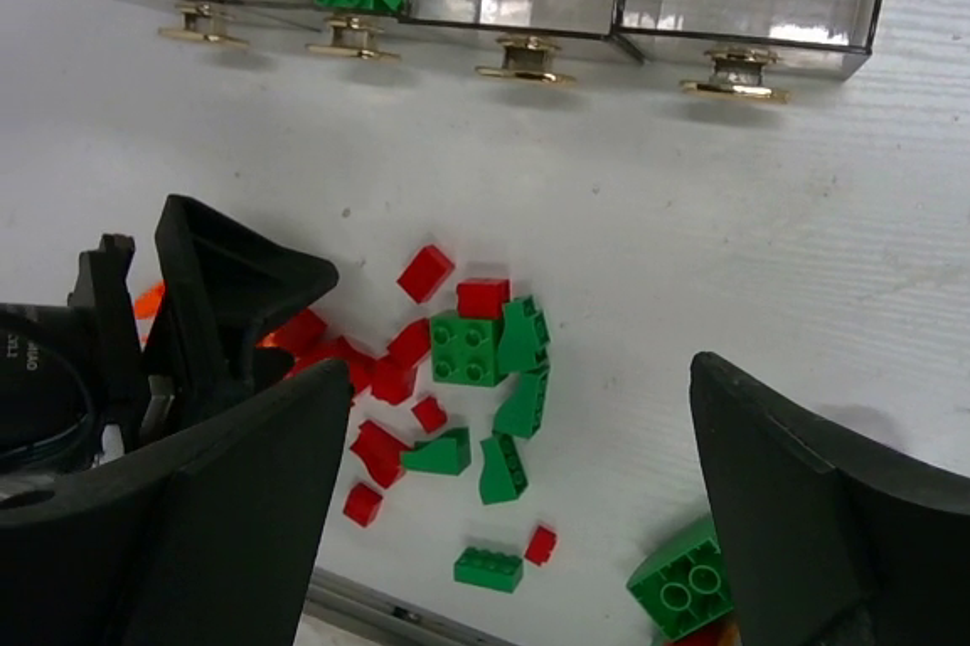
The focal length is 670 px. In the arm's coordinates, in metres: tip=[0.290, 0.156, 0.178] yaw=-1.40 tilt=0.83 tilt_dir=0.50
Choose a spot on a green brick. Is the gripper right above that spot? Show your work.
Green brick: at (682, 589)
Going straight down, the gripper lands at: (648, 292)
Error right in the picture ≈ 0.017 m
Error up in the picture ≈ -0.129 m
Picture right, in the arm's axes = (cos(yaw), sin(yaw)) = (cos(-1.40), sin(-1.40)) = (0.170, -0.985)
Picture up, in the arm's axes = (-sin(yaw), cos(yaw)) = (0.985, 0.170)
Move = error right × picture right + error up × picture up = 0.017 × (0.170, -0.985) + (-0.129) × (0.985, 0.170) = (-0.124, -0.039) m
Target = tip + move = (0.290, 0.156) + (-0.124, -0.039) = (0.166, 0.117) m
Length of the move = √((-0.124)² + (-0.039)²) = 0.130 m
Lined up (within 0.02 m)? 0.130 ≥ 0.02, so no
